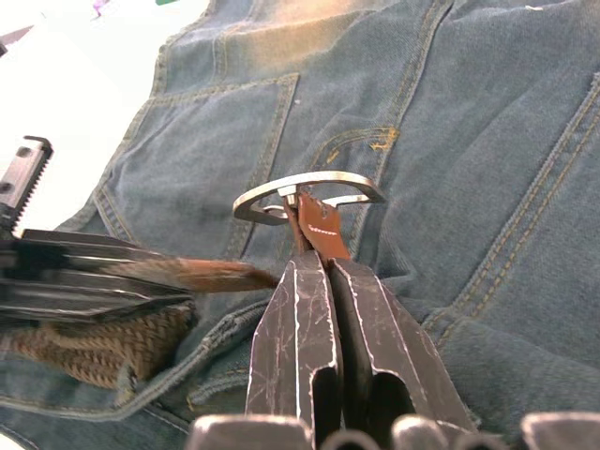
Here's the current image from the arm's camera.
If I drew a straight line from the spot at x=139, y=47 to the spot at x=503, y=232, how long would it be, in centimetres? 51 centimetres
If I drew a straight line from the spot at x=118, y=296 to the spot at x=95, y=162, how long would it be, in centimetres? 26 centimetres
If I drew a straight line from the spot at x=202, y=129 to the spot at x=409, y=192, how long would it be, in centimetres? 18 centimetres
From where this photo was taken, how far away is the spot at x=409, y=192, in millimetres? 189 millimetres
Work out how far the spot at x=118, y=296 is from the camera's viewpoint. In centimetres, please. 15 centimetres
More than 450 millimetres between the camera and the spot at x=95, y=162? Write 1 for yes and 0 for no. 0
